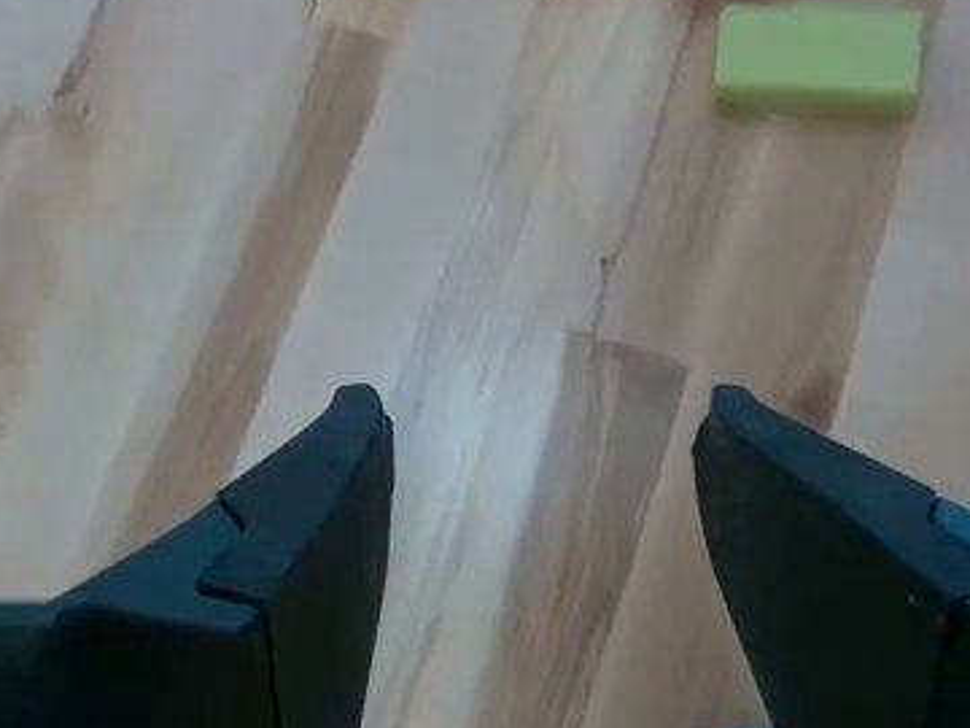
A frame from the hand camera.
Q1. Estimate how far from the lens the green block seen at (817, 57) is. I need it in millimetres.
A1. 272 millimetres

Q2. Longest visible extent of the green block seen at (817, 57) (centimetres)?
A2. 6.2 centimetres

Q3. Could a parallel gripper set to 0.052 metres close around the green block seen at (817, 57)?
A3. yes

